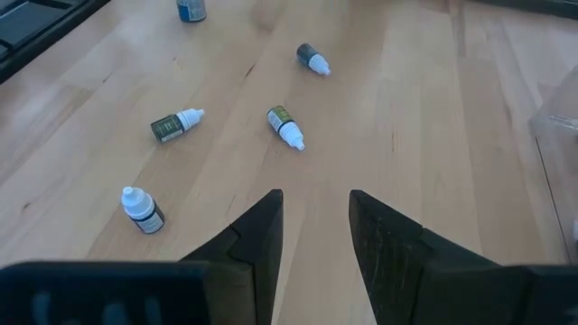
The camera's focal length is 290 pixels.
Sorting the image centre and the white cap at <190, 116> by x descending, which comes first, the centre or the object?
[A] the centre
[B] the object
Answer: A
Which of the white-capped bottle at <143, 211> or the white cap at <190, 116> survives longer if the picture is cropped upward from its bottom?
[A] the white-capped bottle
[B] the white cap
Answer: B
